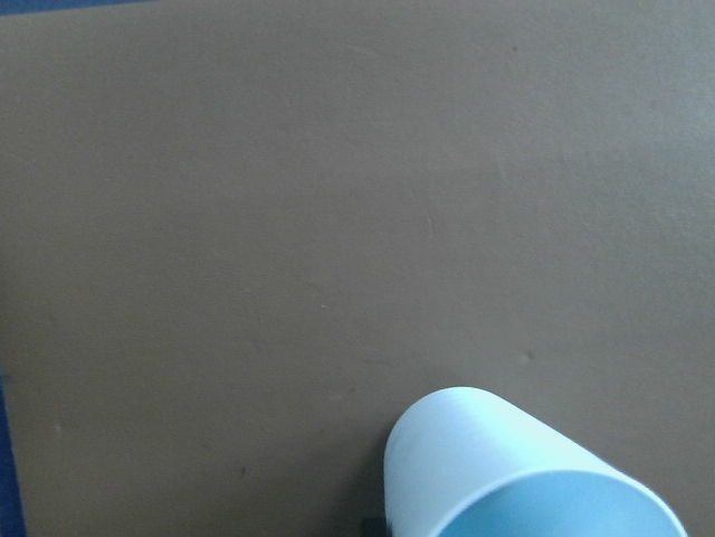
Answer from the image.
[request] how far away is the spot at pixel (521, 327) from the camera in this shot
Answer in centimeters. Digits only.
[reply] 21.1
[request] How far away does the spot at pixel (43, 514) sit from the point where this was shot (centimeters)? Digits only.
[reply] 19.9
[request] How far is the spot at pixel (356, 229) from where the picture was taken (centimeters)? Digits only.
[reply] 20.5
[request] What is the distance between the camera and the spot at pixel (460, 209) (centimeters)? Digits only.
[reply] 20.8
[request] What's the depth of the spot at pixel (295, 197) in this frame (centimeters)? Digits only.
[reply] 20.3
[request] how far away is the spot at pixel (196, 76) from the camera in this shot
Answer in centimeters. Digits only.
[reply] 19.9
[request] Say the depth of the spot at pixel (426, 252). Answer in centimeters. Digits only.
[reply] 20.7
